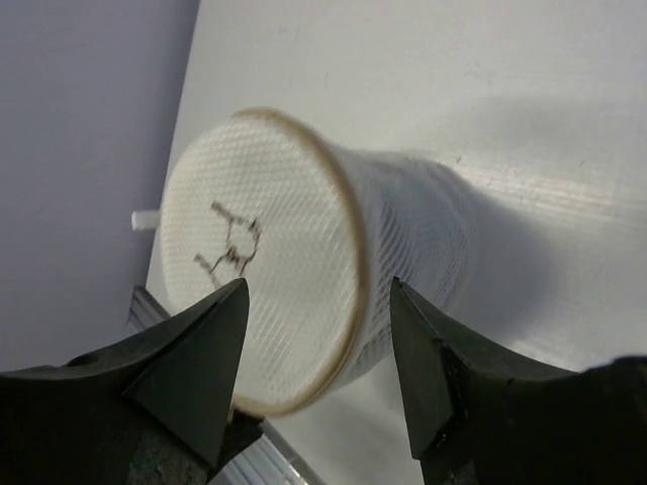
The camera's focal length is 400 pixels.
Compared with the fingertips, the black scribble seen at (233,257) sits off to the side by 49mm to the left.
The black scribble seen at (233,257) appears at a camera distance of 219mm.
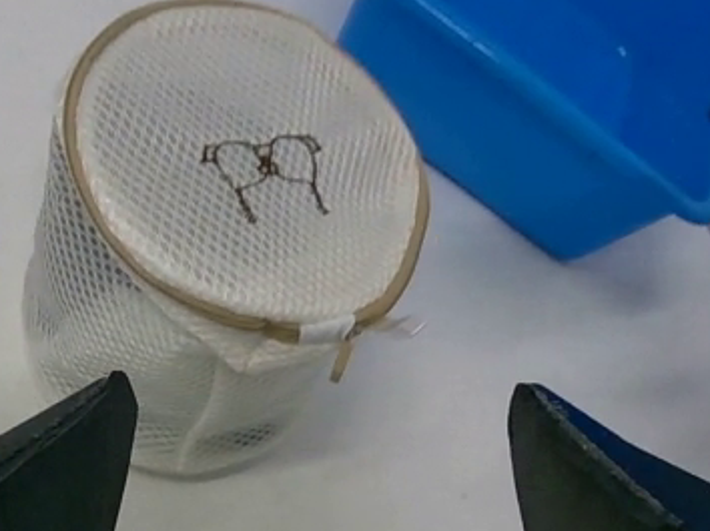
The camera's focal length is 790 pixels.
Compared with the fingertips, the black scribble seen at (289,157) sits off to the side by 23mm to the left.
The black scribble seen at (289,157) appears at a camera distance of 334mm.
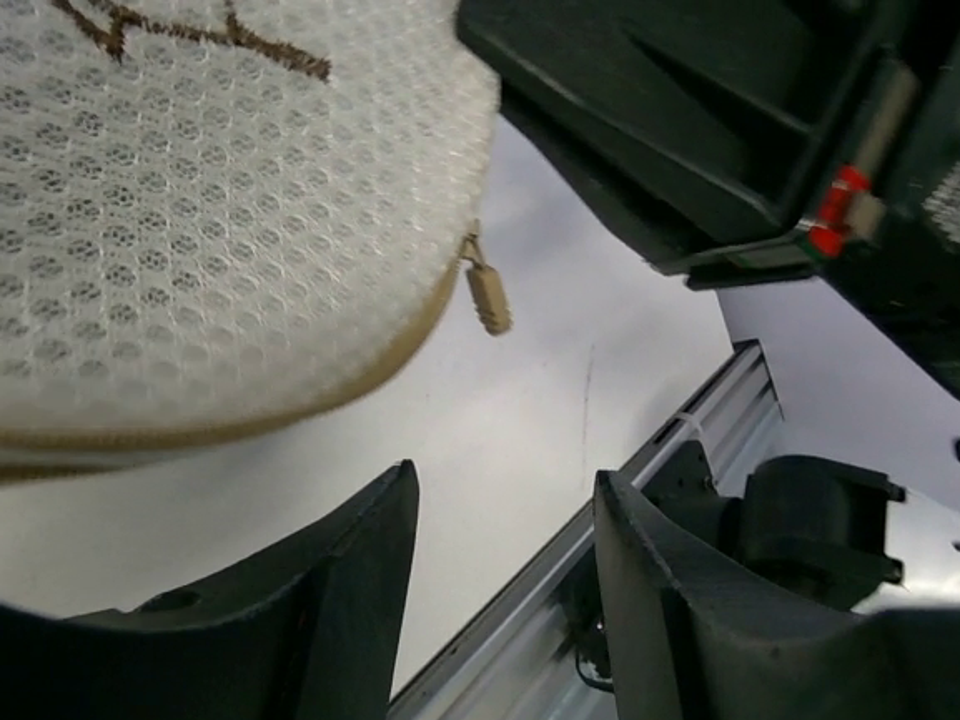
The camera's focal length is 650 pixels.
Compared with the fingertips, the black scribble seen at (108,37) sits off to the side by 45mm to the left.
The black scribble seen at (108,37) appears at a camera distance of 78mm.
